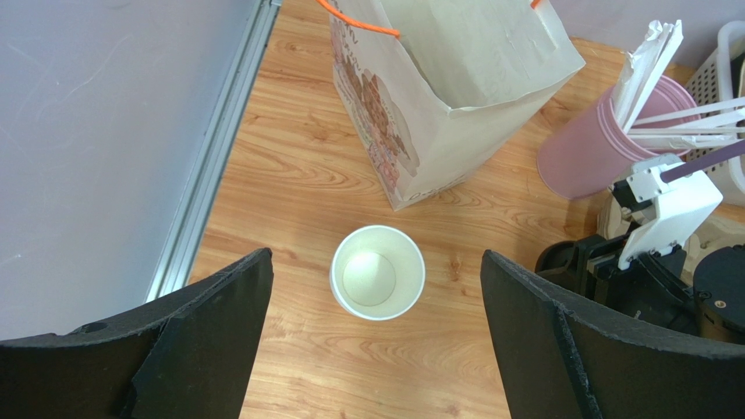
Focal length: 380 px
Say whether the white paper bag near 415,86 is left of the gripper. No.
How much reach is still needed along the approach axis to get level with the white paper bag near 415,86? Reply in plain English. Counting only the direction the gripper points, the white paper bag near 415,86 is ahead of the jaw tips by 15.8 cm.
